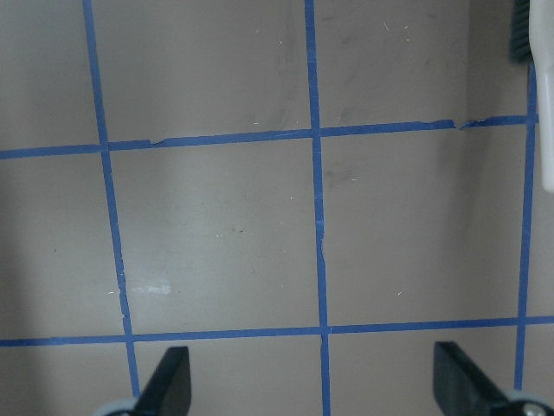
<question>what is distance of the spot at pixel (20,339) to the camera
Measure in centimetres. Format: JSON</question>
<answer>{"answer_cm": 51.0}</answer>
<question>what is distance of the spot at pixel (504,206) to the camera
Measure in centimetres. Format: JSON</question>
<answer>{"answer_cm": 46.0}</answer>
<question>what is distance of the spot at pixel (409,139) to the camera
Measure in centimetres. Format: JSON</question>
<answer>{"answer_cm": 45.1}</answer>
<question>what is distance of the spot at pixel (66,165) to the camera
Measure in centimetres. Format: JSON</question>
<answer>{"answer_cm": 46.9}</answer>
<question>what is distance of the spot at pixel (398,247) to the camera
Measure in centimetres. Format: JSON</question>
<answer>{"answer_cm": 47.3}</answer>
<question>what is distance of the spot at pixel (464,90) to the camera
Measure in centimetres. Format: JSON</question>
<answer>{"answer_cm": 43.9}</answer>
